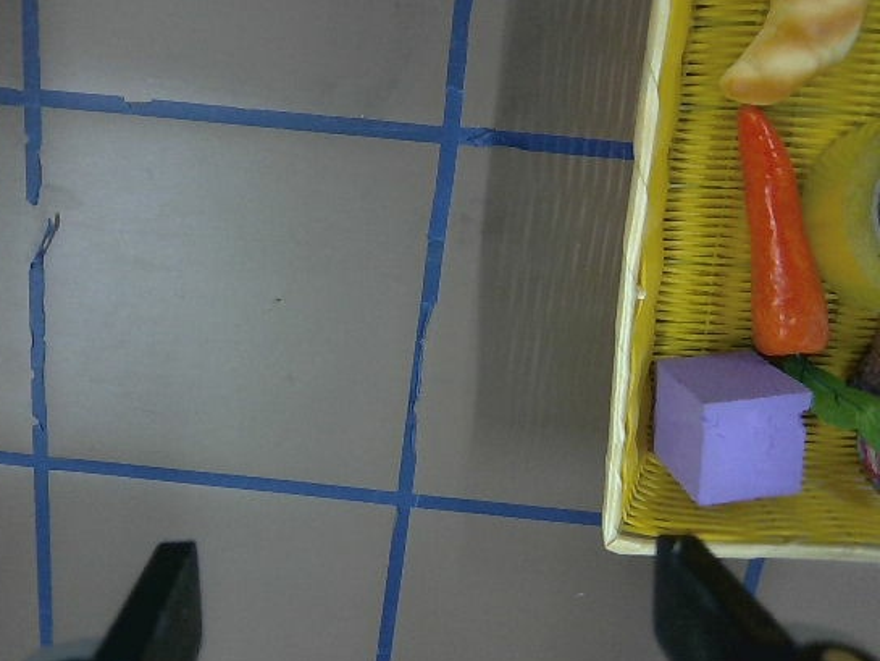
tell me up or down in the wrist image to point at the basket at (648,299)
up
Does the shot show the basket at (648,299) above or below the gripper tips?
above
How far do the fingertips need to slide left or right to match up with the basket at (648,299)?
14.1 centimeters right
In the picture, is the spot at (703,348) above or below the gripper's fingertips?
above
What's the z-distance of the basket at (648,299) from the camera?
40.7 centimeters
